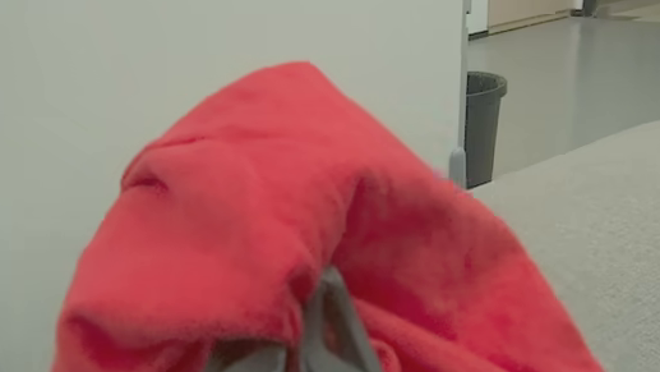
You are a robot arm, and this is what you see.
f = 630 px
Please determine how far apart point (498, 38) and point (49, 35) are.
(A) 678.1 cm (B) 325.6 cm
B
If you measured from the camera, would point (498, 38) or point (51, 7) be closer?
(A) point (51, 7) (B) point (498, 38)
A
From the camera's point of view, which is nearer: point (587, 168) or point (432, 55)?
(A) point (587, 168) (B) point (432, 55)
A
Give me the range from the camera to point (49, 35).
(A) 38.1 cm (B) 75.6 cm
B
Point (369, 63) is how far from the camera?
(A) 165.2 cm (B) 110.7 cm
B
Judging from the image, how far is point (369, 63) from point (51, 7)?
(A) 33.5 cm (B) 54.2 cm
B
